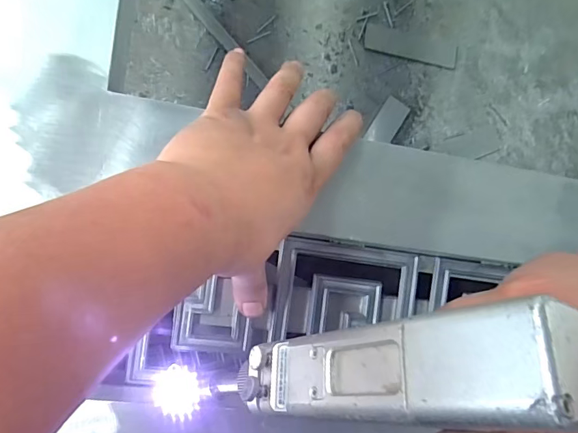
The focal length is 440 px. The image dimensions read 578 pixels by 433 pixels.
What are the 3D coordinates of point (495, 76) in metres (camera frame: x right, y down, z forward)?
(0.414, -0.282, 0.952)

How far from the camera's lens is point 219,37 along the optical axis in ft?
2.624

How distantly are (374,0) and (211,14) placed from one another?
1.053 ft

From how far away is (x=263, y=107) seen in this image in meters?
0.272

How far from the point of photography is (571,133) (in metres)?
1.003

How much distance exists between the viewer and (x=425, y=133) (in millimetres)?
910

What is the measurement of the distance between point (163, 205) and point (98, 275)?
42mm

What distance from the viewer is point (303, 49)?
84.2 centimetres

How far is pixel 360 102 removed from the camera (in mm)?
874

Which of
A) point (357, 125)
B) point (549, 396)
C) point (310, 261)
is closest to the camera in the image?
point (549, 396)

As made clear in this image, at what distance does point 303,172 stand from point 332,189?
0.042 m

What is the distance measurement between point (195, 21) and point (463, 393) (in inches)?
31.80

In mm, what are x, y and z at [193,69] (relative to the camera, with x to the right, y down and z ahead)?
(-172, -260, 783)

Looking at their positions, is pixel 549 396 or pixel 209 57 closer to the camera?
pixel 549 396

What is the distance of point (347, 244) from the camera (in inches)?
13.11

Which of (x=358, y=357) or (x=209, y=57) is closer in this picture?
(x=358, y=357)

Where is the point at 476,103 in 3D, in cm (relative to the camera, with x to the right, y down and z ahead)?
(37.5, -22.6, 94.2)

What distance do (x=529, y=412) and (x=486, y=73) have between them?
0.968 m

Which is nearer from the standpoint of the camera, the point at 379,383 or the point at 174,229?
the point at 379,383

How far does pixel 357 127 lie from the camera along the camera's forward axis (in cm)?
29.1

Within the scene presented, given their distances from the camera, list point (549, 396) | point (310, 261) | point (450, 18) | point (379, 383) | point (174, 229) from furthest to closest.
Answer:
point (450, 18), point (310, 261), point (174, 229), point (379, 383), point (549, 396)

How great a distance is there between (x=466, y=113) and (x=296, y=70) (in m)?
0.726

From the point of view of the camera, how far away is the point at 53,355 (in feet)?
0.401
